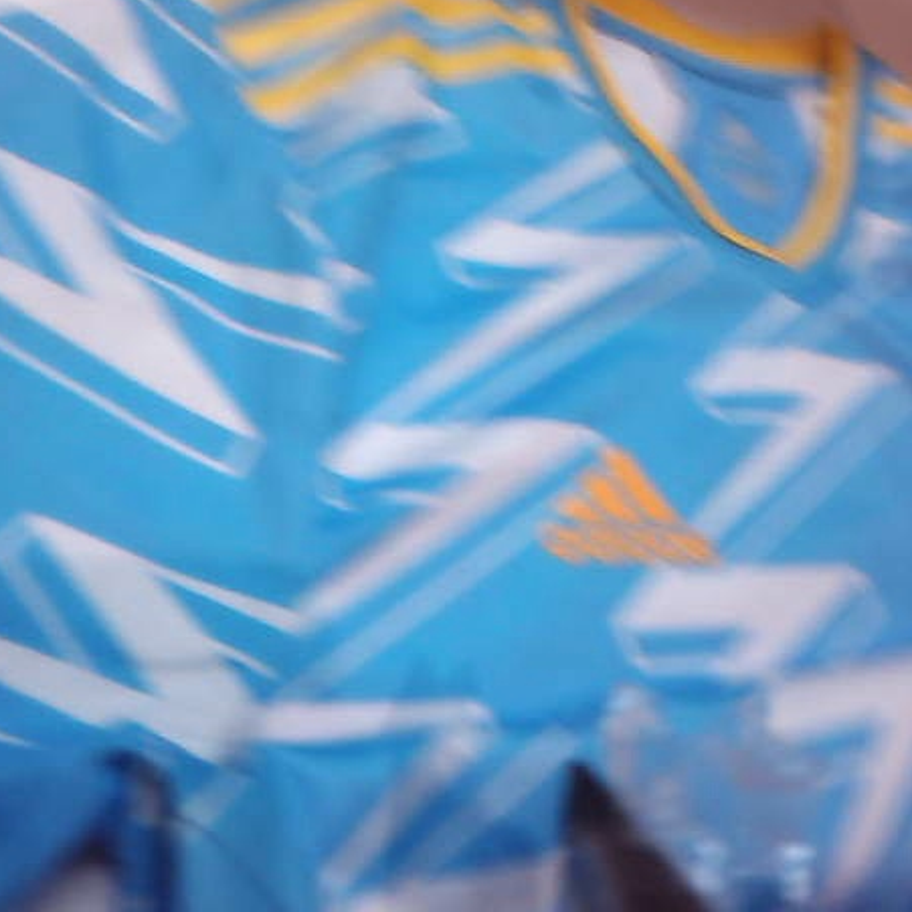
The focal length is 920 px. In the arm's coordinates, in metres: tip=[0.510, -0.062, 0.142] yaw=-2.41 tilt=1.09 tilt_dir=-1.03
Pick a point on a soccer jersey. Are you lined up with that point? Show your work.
Soccer jersey: at (356, 397)
Going straight down, the gripper lands at: (111, 883)
Error right in the picture ≈ 0.045 m
Error up in the picture ≈ 0.119 m
Picture right, in the arm's axes = (cos(yaw), sin(yaw)) = (cos(-2.41), sin(-2.41)) = (-0.744, -0.668)
Picture up, in the arm's axes = (-sin(yaw), cos(yaw)) = (0.668, -0.744)
Move = error right × picture right + error up × picture up = 0.045 × (-0.744, -0.668) + 0.119 × (0.668, -0.744) = (0.046, -0.119) m
Goal = tip + move = (0.510, -0.062) + (0.046, -0.119) = (0.556, -0.181) m
Length of the move = √(0.046² + (-0.119)²) = 0.128 m
Lined up (within 0.02 m)? 0.128 ≥ 0.02, so no
